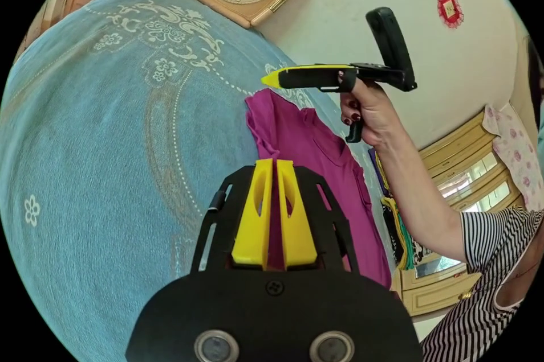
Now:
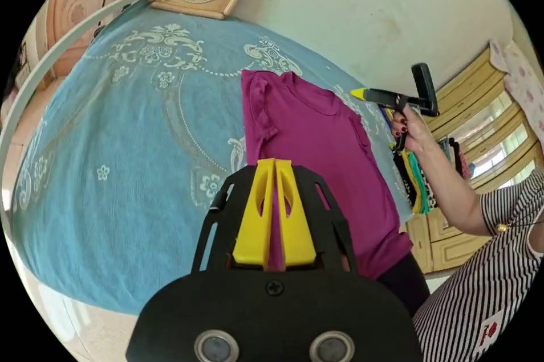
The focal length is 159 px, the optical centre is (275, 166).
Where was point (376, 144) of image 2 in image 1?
[373, 201]
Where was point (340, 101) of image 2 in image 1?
[348, 151]
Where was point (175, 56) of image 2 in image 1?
[187, 46]
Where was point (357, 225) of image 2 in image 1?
hidden
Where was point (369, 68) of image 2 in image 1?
hidden
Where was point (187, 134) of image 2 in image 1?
[177, 173]
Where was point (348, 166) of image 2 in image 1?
[354, 228]
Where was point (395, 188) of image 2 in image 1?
[384, 247]
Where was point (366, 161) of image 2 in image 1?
[367, 220]
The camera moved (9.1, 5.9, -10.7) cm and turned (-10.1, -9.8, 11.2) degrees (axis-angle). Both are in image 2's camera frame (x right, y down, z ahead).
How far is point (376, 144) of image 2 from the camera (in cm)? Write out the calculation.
Same point in image 1: (373, 201)
Lens distortion: too large to triangulate
Depth by eye ≈ 73.5 cm
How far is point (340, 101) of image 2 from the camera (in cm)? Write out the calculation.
Same point in image 1: (348, 151)
Lens distortion: too large to triangulate
Depth by eye ≈ 65.0 cm
